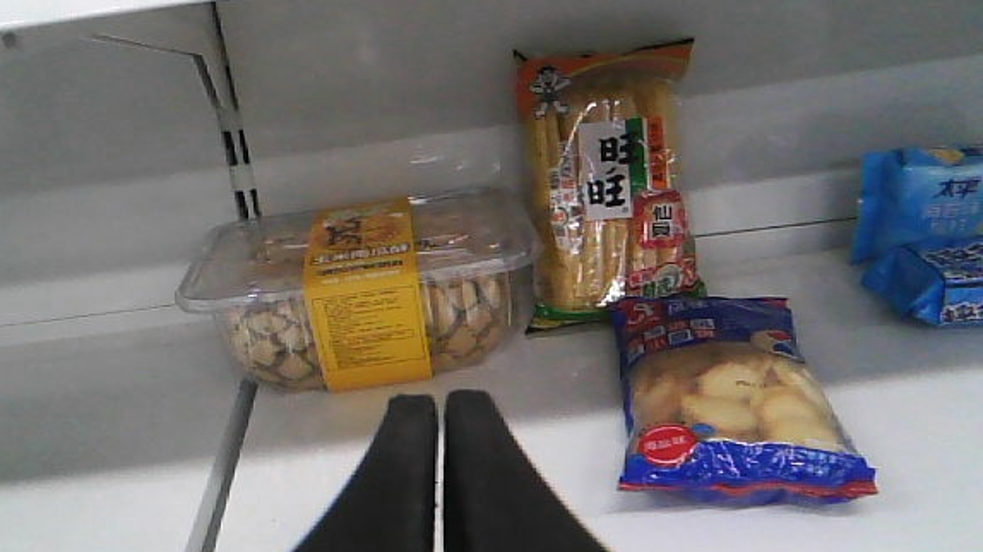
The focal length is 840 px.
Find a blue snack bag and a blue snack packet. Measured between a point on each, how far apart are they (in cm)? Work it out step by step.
Blue snack bag: pixel (920, 192), depth: about 60.5 cm
Blue snack packet: pixel (932, 278), depth: about 55.6 cm
Offset in the image plane: about 6.2 cm
Depth offset = 60.5 - 55.6 = 4.9 cm
Total distance = sqrt(offset in the image plane^2 + depth offset^2) = sqrt(6.2^2 + 4.9^2) = 7.9 cm
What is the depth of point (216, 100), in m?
0.647
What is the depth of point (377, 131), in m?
0.660
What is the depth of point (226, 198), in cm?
68.2
